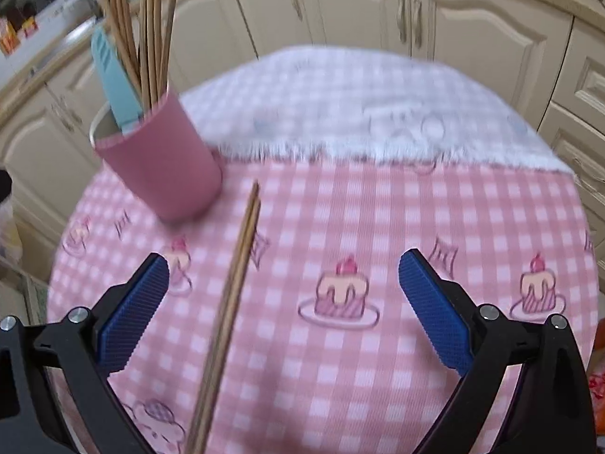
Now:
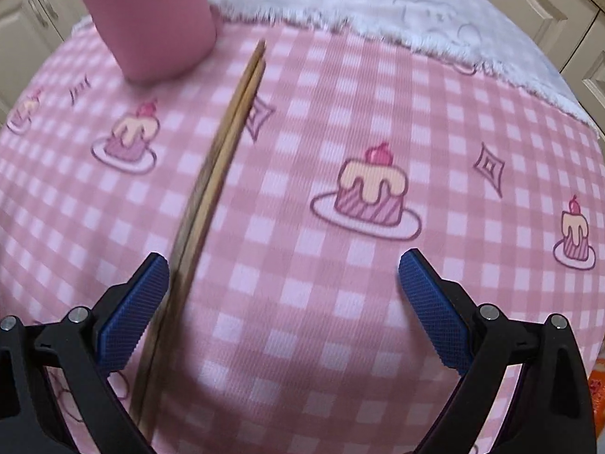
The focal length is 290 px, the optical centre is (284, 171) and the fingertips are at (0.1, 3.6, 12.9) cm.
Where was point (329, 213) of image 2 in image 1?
[311, 314]
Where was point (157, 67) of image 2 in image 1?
[181, 212]
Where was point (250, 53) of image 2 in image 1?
[247, 194]
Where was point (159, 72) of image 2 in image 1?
[183, 215]
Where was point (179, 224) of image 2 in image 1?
[212, 328]
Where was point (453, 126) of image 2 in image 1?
[410, 228]
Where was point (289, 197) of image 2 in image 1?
[283, 305]
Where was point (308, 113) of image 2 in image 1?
[294, 241]
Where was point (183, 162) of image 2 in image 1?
[210, 285]
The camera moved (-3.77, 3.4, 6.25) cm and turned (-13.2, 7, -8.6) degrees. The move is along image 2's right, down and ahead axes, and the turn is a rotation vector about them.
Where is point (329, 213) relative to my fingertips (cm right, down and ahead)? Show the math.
Match in image 1: (311, 314)
Lens distortion: large, but it mostly cancels out here
Corrected for the turn = (311, 314) rotated by (13.2, -7, 8.6) degrees = (260, 238)
Disparity in x = 260 - 329 = -69 px
Pixels from centre = 260 - 284 = -24 px
Depth = (focal length × move right - pixels from centre × move ahead) / disparity = (290 × (-3.77) - (-24) × 6.25) / (-69) = (-1093.3 - (-150)) / (-69) = -943.3 / (-69) = 13.7 cm
Right of the camera = (x - centre x) × depth / focal length = (329 - 284) × 13.7 / 290 = 2.1 cm
Down from the camera = (y - centre y) × depth / focal length = (213 - 171) × 13.7 / 290 = 2.0 cm
From the fingertips = (right, down, depth) - fingertips = (2.1, 2.0, 13.7) - (0.1, 3.6, 12.9) = (2.0, -1.6, 0.8) cm
Would closing now pinch that exact spot? maybe
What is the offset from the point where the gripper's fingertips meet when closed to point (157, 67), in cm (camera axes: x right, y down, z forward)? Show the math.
Match in image 1: (181, 212)
Lens distortion: too large to triangulate
Estimated depth ≈ 17.1 cm
Right of the camera ≈ -8.4 cm
Down from the camera ≈ -7.0 cm
From the fingertips = (right, down, depth) - fingertips = (-8.4, -7.0, 17.1) - (0.1, 3.6, 12.9) = (-8.5, -10.6, 4.2) cm
Would closing now pinch that exact spot? no
